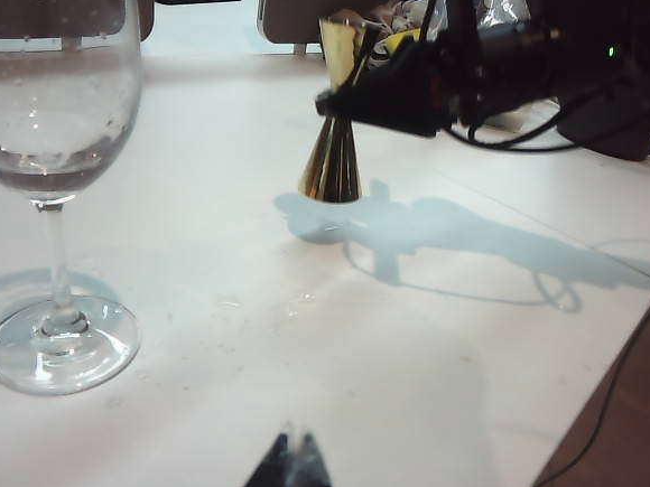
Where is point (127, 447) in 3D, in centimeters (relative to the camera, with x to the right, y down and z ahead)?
(-8.9, 9.3, 23.4)

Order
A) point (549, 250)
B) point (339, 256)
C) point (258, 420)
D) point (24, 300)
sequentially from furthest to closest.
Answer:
point (549, 250) > point (339, 256) > point (24, 300) > point (258, 420)

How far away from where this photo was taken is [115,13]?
0.192 m

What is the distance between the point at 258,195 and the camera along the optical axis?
45.8cm

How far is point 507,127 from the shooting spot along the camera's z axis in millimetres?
790

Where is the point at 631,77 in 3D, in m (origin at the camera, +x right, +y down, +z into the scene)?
(0.191, -0.104, 0.314)

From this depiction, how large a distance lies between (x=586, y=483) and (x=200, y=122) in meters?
1.024

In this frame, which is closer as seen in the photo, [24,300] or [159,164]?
[24,300]

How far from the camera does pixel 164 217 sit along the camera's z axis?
40.0cm

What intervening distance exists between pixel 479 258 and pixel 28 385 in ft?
1.104

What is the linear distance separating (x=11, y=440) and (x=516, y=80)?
33.3 cm

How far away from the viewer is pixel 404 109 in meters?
0.331

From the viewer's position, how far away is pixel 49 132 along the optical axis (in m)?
0.196

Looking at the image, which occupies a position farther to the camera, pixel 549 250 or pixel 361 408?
pixel 549 250

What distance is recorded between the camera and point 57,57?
18.7cm

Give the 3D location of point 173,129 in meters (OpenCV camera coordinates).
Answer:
(-0.159, -0.120, 0.545)

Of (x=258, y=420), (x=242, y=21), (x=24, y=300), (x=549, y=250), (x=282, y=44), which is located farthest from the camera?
(x=242, y=21)

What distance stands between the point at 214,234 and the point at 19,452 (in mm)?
201

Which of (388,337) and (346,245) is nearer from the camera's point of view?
(388,337)

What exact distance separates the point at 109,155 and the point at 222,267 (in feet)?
0.517

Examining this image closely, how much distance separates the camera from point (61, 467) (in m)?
0.222

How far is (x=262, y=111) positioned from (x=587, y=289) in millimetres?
423

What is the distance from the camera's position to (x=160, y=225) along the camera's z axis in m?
0.390
